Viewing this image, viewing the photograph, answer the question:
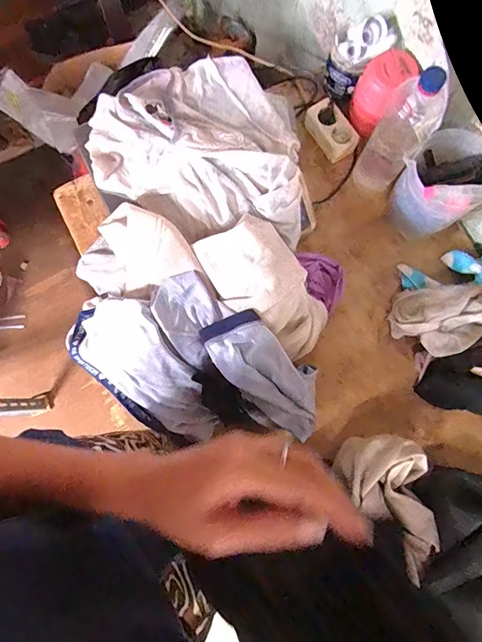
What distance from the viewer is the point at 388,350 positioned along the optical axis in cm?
68.4

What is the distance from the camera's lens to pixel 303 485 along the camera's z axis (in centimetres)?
22.6

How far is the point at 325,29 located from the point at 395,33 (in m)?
0.233

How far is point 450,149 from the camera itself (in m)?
0.604

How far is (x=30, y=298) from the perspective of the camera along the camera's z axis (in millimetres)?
1319

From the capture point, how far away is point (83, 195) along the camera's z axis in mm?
731

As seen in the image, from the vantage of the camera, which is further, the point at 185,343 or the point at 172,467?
the point at 185,343

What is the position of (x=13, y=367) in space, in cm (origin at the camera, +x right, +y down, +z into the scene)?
(-74.7, 15.3, 126.6)

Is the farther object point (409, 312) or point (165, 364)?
point (409, 312)

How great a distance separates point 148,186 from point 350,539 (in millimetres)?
563

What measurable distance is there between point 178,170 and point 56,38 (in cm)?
134.8

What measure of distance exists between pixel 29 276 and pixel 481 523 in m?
1.402

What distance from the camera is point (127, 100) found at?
61.4 centimetres

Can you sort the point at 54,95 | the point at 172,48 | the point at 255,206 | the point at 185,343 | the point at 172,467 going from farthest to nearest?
1. the point at 172,48
2. the point at 54,95
3. the point at 255,206
4. the point at 185,343
5. the point at 172,467

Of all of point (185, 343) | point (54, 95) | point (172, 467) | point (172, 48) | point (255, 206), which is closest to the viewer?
point (172, 467)

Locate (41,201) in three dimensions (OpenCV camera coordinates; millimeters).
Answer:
(-774, -464, 1498)

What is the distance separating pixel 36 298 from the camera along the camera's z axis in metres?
1.322

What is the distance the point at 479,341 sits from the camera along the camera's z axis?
2.030ft

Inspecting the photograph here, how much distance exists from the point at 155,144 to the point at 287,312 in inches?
13.09

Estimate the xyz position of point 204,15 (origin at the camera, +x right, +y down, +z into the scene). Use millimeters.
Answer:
(-129, -1090, 1375)

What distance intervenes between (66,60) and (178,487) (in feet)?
4.444

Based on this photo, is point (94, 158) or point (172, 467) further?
point (94, 158)

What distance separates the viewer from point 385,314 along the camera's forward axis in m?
0.695
